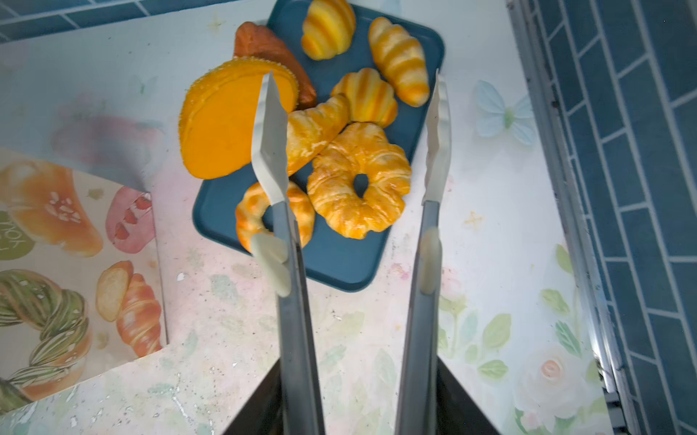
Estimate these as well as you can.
If this photo were flipped upside down, would the loaf appear above the brown pastry?
A: no
B: yes
Answer: B
Trimming the picture strip by strip from its bottom, does the brown pastry survive longer than the croissants?
A: no
B: yes
Answer: B
